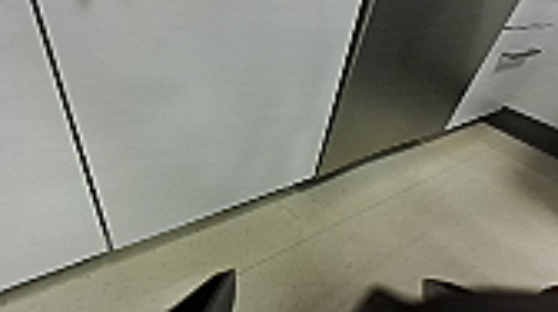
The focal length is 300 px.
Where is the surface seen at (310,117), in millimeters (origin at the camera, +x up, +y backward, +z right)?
(84, -657, 69)

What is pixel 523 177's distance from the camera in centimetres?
113.1

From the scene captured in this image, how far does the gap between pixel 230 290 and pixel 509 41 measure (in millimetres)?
1279

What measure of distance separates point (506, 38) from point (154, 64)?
1.112m

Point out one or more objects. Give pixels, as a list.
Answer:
- grey panel (416, 74)

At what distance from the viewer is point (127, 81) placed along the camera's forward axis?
16.08 inches

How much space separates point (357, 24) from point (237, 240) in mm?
540

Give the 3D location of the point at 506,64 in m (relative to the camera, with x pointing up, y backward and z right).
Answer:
(0.338, -1.109, 0.840)

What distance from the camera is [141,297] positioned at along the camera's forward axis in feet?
1.948

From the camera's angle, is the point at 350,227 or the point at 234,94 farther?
the point at 350,227

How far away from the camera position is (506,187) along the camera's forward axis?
1.065m

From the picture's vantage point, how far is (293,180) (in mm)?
766

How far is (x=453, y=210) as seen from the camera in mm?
927

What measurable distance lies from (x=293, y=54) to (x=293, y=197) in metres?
0.453

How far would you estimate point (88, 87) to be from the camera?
0.386 meters

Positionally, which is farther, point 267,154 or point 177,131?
point 267,154

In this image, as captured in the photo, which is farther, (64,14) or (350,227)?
(350,227)

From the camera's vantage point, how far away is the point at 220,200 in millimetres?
655
